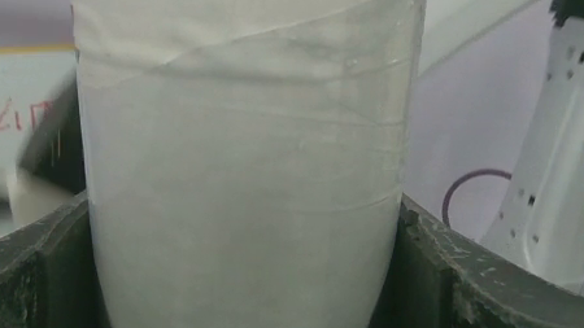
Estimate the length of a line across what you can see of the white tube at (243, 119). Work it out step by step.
Actual size: about 5.5 cm
Endpoints: (82, 119), (405, 119)
Size in the image = 405 - 82 = 323 px
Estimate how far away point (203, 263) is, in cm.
9.0
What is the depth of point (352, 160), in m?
0.090
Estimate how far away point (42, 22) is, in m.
0.697
